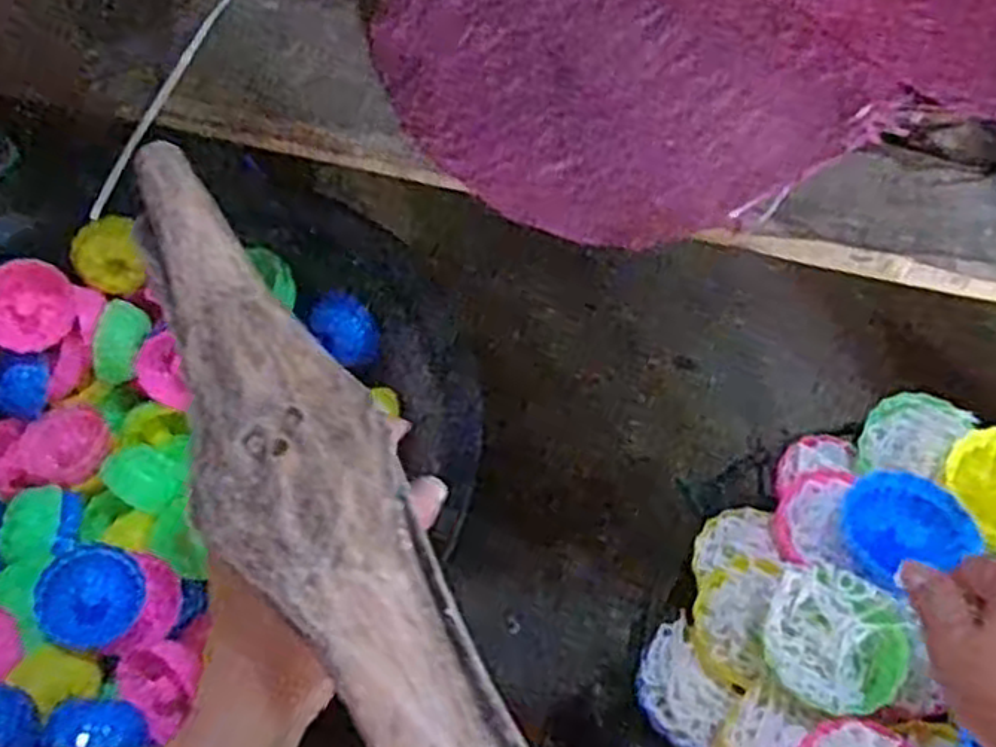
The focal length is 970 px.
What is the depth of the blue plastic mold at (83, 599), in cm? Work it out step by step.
Opposite edges: (33, 596), (146, 596)
Physical size ≈ 6.8 cm
Size in pixels = 146 - 33 = 113 px
Distance from the camera = focal length · physical size / size in pixels = 970 · 6.8 / 113 = 58.4 cm
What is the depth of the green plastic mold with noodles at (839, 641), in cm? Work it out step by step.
Opposite edges: (760, 639), (916, 640)
Physical size ≈ 6.8 cm
Size in pixels = √((916 - 760)² + (640 - 639)²) = 156 px
Distance from the camera = focal length · physical size / size in pixels = 970 · 6.8 / 156 = 42.3 cm
